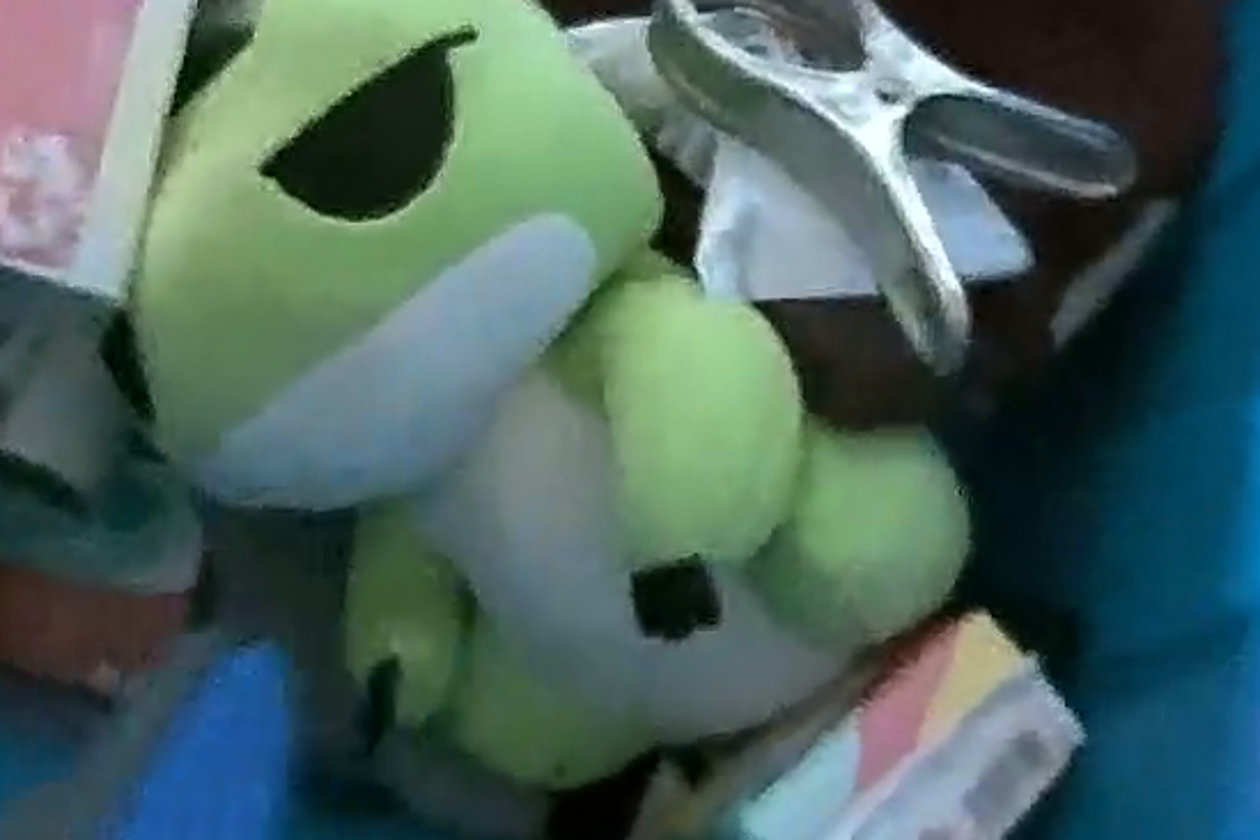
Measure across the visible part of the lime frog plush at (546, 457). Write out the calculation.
Real span ≈ 17.3 cm
Edges: (208, 83), (777, 713)
Apparent span = √((777 - 208)² + (713 - 83)²) = 849 px
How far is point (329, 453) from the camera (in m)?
0.265
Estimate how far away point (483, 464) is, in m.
0.273
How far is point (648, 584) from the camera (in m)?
0.271
